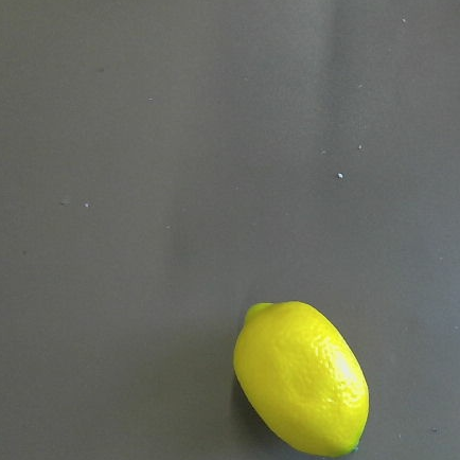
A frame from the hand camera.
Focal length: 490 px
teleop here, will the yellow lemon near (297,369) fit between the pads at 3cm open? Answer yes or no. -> No.
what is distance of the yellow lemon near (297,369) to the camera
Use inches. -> Estimated at 9.7in.
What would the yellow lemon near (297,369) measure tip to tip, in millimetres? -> It comes to about 92mm.
